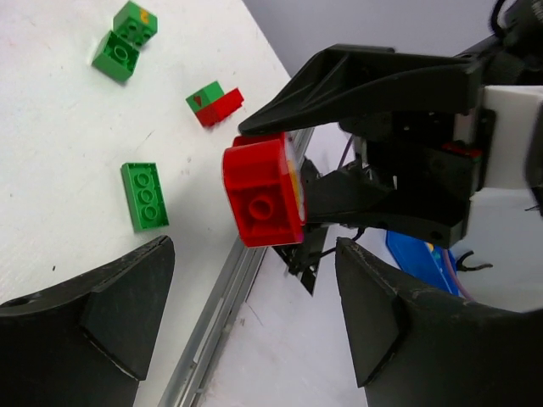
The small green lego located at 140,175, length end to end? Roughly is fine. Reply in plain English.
close to 6 cm

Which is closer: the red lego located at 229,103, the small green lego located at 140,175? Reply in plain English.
Closer: the small green lego

